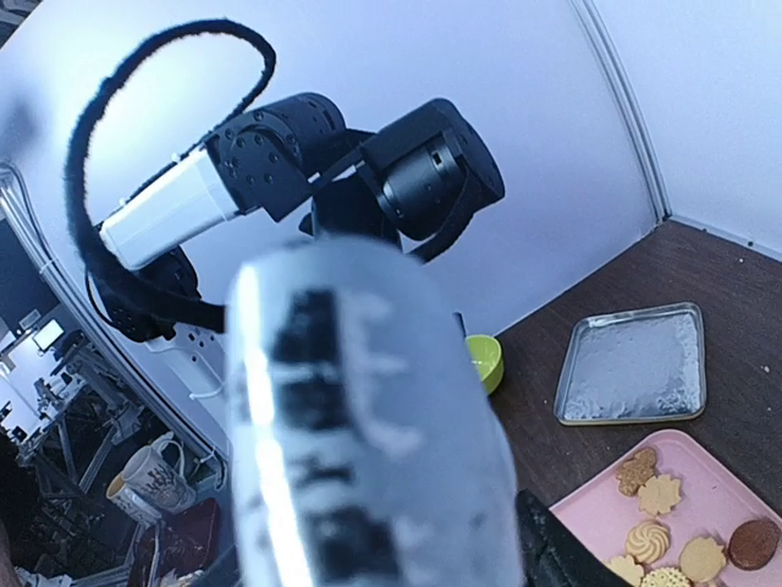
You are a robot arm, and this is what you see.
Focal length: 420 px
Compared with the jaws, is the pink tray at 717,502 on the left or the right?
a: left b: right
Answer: b
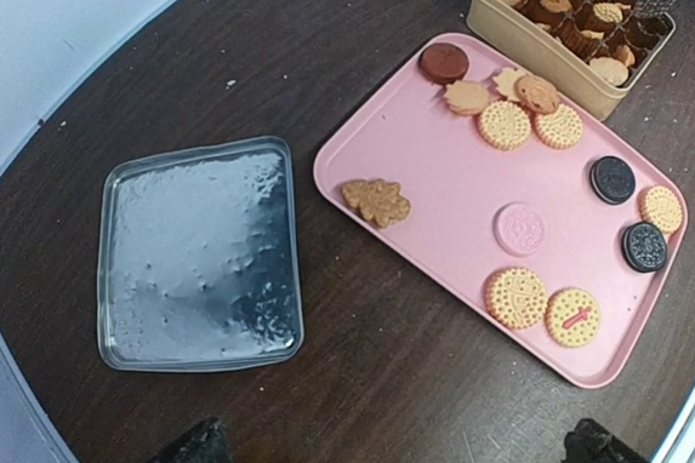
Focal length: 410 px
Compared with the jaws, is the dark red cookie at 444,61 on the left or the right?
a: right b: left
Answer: a
